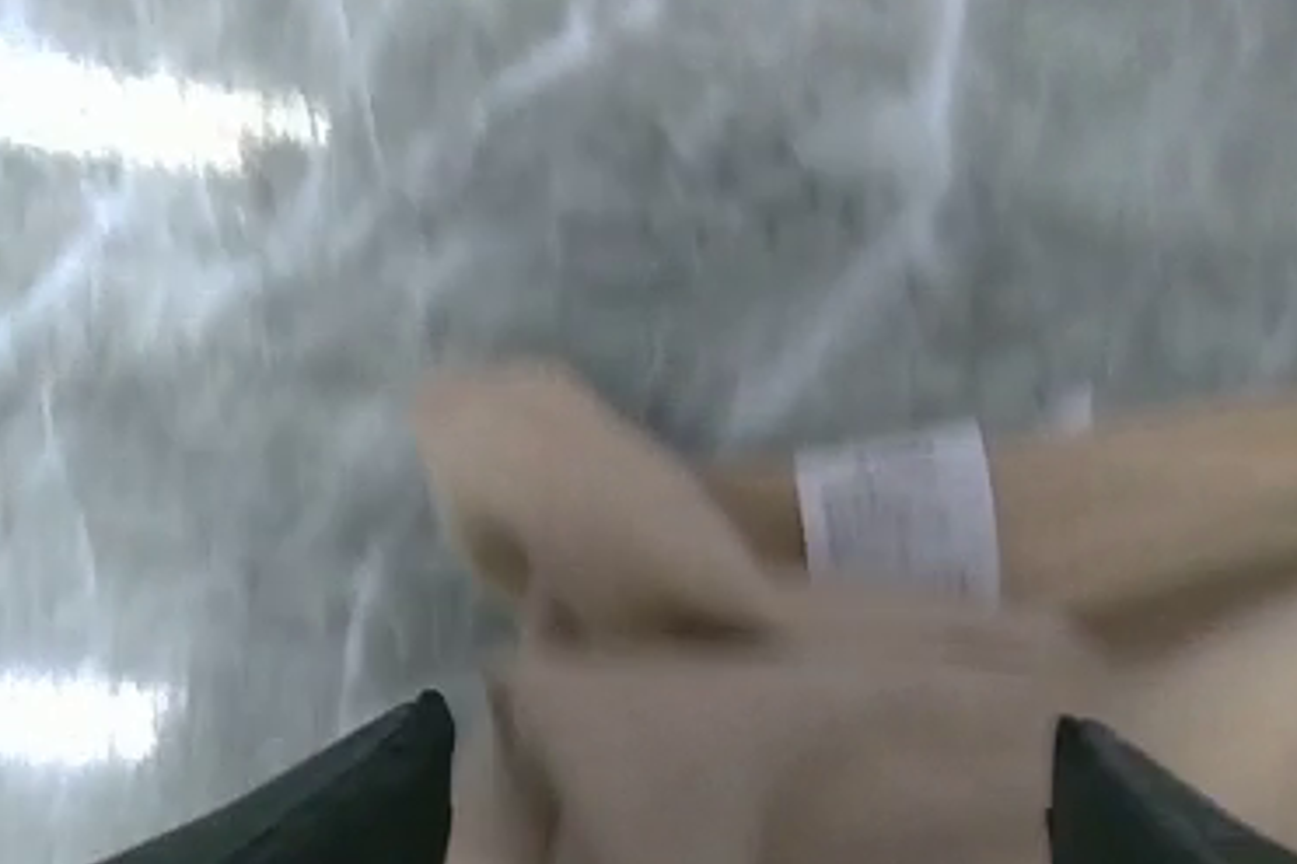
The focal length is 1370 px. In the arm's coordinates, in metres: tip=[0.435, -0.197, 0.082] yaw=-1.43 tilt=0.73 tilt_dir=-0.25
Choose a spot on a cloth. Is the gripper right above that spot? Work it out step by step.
Cloth: at (718, 841)
Where the gripper would land: (688, 673)
Offset right in the picture ~ 0.002 m
Offset up in the picture ~ -0.021 m
Picture right, in the arm's axes = (cos(yaw), sin(yaw)) = (cos(-1.43), sin(-1.43)) = (0.140, -0.990)
Picture up, in the arm's axes = (-sin(yaw), cos(yaw)) = (0.990, 0.140)
Move = offset right * picture right + offset up * picture up = 0.002 * (0.140, -0.990) + (-0.021) * (0.990, 0.140) = (-0.021, -0.005) m
New position = tip + move = (0.435, -0.197) + (-0.021, -0.005) = (0.414, -0.202) m
Distance to move = sqrt((-0.021)**2 + (-0.005)**2) = 0.022 m
Lined up (within 0.02 m)? 0.022 >= 0.02, so no
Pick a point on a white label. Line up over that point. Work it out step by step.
White label: at (896, 508)
Where the gripper would land: (688, 673)
Offset right in the picture ~ 0.039 m
Offset up in the picture ~ 0.015 m
Picture right, in the arm's axes = (cos(yaw), sin(yaw)) = (cos(-1.43), sin(-1.43)) = (0.140, -0.990)
Picture up, in the arm's axes = (-sin(yaw), cos(yaw)) = (0.990, 0.140)
Move = offset right * picture right + offset up * picture up = 0.039 * (0.140, -0.990) + 0.015 * (0.990, 0.140) = (0.020, -0.037) m
New position = tip + move = (0.435, -0.197) + (0.020, -0.037) = (0.455, -0.234) m
Distance to move = sqrt(0.020**2 + (-0.037)**2) = 0.042 m
Lined up before the move (within 0.02 m)? 0.042 >= 0.02, so no
